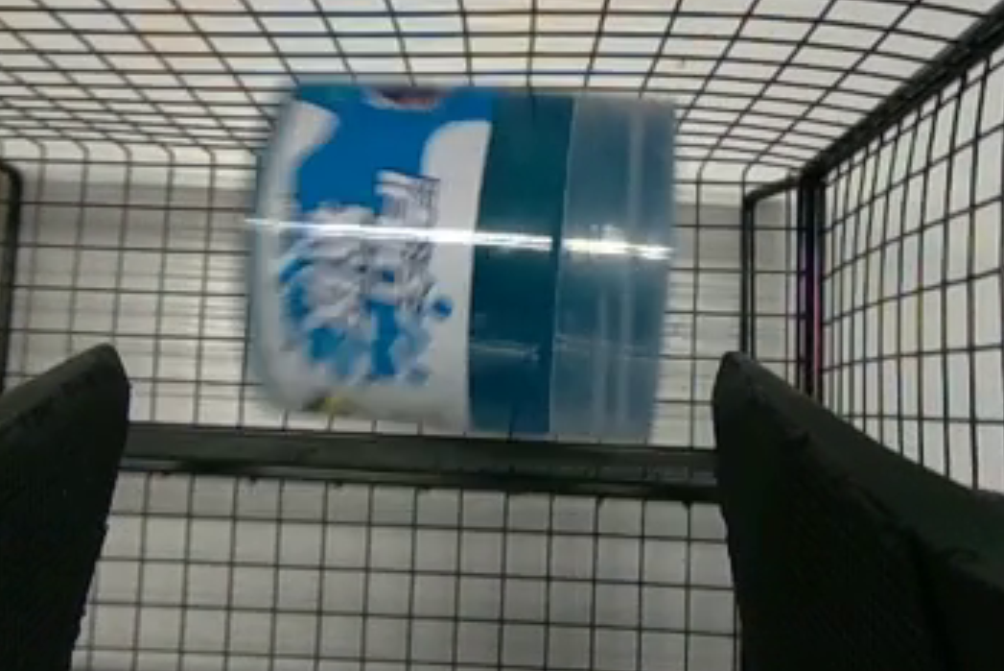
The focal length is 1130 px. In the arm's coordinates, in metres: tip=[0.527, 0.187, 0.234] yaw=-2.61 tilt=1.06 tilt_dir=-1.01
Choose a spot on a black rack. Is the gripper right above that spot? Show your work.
Black rack: at (516, 660)
Spot straight below the gripper: (483, 419)
Offset right in the image: about 0.010 m
Offset up in the image: about -0.073 m
Image right, in the arm's axes = (cos(yaw), sin(yaw)) = (cos(-2.61), sin(-2.61)) = (-0.862, -0.507)
Image up, in the arm's axes = (-sin(yaw), cos(yaw)) = (0.507, -0.862)
Move = offset right * image right + offset up * image up = 0.010 * (-0.862, -0.507) + (-0.073) * (0.507, -0.862) = (-0.046, 0.058) m
New position = tip + move = (0.527, 0.187) + (-0.046, 0.058) = (0.481, 0.245) m
Length of the move = sqrt((-0.046)^2 + 0.058^2) = 0.074 m
Lined up (within 0.02 m)? 0.074 >= 0.02, so no
